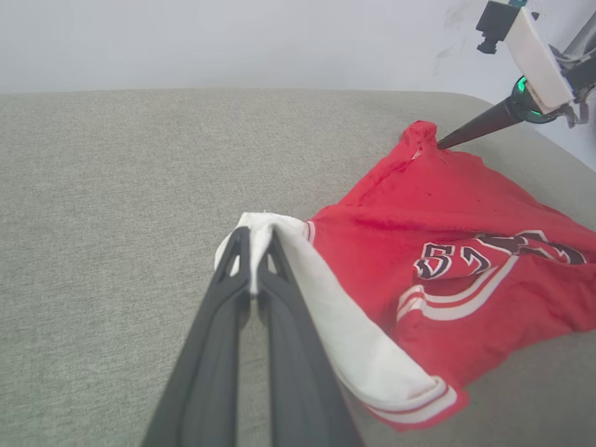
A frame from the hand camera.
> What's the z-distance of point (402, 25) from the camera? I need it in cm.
67.6 centimeters
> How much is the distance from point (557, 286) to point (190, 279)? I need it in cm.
29.7 centimeters
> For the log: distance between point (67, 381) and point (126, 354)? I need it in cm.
3.1 centimeters
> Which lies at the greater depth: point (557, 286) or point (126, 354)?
point (557, 286)
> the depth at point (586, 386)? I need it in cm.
24.2 centimeters
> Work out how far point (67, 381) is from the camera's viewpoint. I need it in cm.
14.8 centimeters
